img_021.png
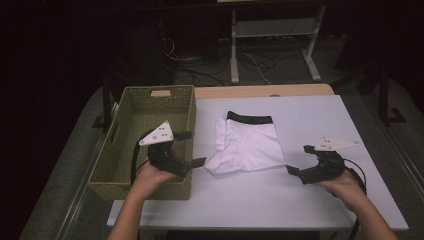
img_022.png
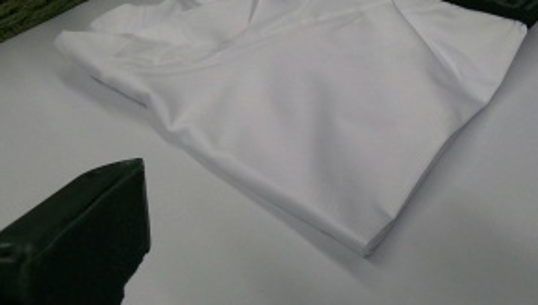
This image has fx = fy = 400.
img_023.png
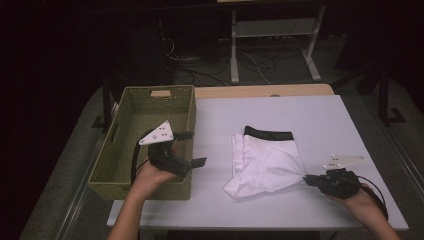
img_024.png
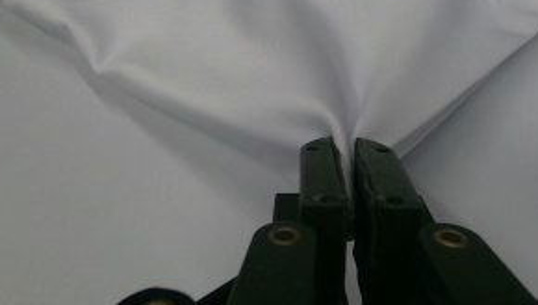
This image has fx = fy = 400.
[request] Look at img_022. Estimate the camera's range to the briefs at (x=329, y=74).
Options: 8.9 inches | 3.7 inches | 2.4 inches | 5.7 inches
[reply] 8.9 inches
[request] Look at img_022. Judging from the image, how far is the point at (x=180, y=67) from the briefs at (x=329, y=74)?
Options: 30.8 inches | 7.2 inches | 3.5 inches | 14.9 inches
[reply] 3.5 inches
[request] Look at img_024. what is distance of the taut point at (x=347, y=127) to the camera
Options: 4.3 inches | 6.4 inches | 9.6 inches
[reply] 4.3 inches
